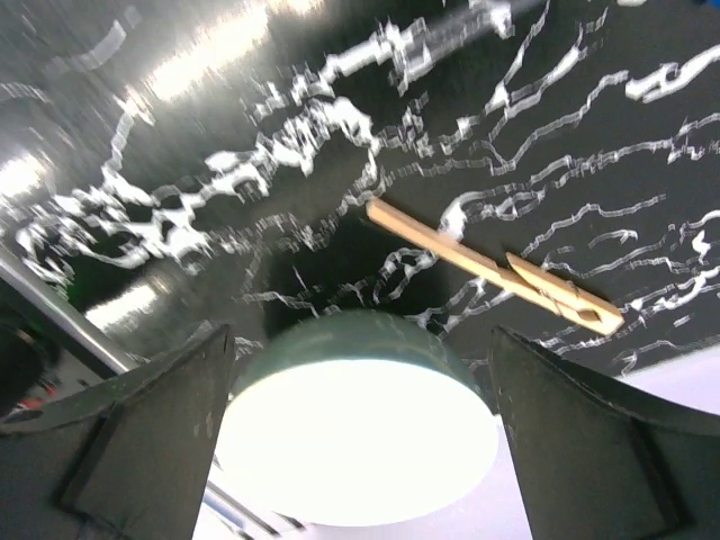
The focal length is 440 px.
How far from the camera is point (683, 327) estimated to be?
29.8 cm

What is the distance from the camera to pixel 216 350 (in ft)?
0.42

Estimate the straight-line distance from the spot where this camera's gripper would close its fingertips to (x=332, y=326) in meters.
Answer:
0.08

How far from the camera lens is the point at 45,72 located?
196mm

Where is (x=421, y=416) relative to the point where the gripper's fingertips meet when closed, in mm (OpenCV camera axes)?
(31, 54, 79)

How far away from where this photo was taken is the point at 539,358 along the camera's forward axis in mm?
106

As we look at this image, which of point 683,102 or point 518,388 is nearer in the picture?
point 518,388

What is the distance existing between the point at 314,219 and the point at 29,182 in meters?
0.15

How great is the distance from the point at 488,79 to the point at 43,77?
0.20 metres

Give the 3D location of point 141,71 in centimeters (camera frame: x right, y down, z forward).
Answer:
(-10.1, -9.2, 19.7)

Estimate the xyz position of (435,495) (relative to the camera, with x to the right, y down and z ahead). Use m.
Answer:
(0.044, 0.137, 0.271)

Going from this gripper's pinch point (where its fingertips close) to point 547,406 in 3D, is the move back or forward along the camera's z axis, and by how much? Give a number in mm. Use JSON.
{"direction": "back", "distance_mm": 51}

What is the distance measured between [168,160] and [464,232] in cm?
16.2

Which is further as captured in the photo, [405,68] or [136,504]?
[405,68]

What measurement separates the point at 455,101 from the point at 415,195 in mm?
51

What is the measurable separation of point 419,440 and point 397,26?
20.7 centimetres

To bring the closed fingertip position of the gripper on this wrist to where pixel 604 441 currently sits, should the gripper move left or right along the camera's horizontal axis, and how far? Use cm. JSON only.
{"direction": "right", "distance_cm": 4.3}

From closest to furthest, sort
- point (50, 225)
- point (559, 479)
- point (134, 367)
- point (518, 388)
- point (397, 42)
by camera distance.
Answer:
point (559, 479)
point (518, 388)
point (397, 42)
point (50, 225)
point (134, 367)

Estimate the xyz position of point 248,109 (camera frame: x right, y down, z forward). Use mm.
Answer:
(-55, -78, 208)

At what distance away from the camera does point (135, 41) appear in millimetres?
190

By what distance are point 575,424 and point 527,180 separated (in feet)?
0.57

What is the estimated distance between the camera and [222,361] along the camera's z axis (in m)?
0.13

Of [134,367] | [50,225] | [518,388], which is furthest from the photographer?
[134,367]

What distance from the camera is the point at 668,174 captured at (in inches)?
9.17

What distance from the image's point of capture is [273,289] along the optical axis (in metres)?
0.27

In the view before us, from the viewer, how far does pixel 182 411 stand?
0.10 m
